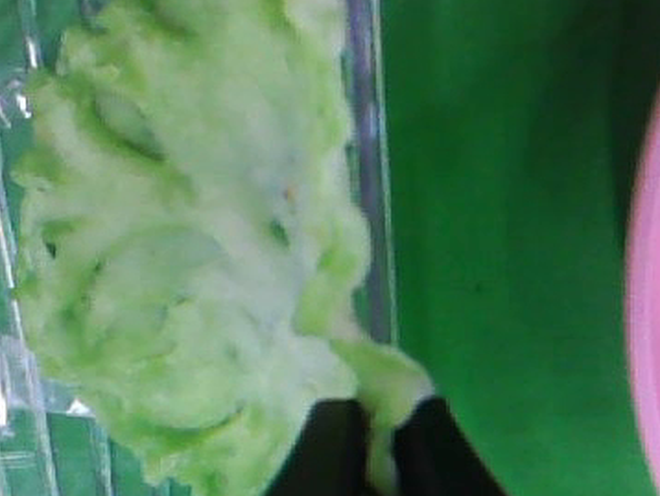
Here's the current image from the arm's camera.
* **closer to camera (the spot at pixel <89, 425> vs the spot at pixel <107, 72>):** the spot at pixel <107, 72>
* **camera range to the spot at pixel <391, 338>:** 7 in
* **range the spot at pixel <89, 425> to the spot at pixel <107, 72>:** 3 in
* **range the spot at pixel <391, 338> to the spot at pixel <310, 122>:** 2 in
* **distance camera to the spot at pixel <458, 225>:** 6 in
* **camera depth of the spot at pixel <41, 283>:** 6 in
* **Euclidean the spot at pixel <458, 225>–the spot at pixel <356, 98>:** 1 in
